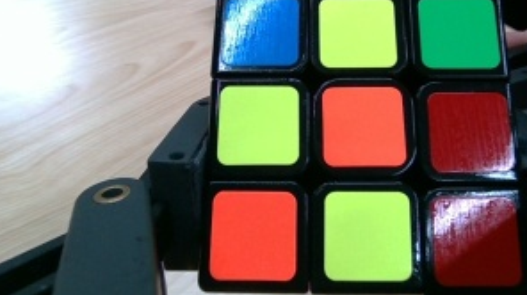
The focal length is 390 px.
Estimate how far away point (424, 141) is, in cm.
7.4
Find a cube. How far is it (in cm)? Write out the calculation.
Pixel: (362, 141)
Edges: (209, 140), (517, 145)
Size in pixels = sqrt((517 - 209)**2 + (145 - 140)**2) = 308 px
True size ~ 6.0 cm
Depth = focal length * true size / size in pixels = 390 * 6.0 / 308 = 7.6 cm
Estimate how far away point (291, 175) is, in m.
0.075
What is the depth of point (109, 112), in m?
0.237
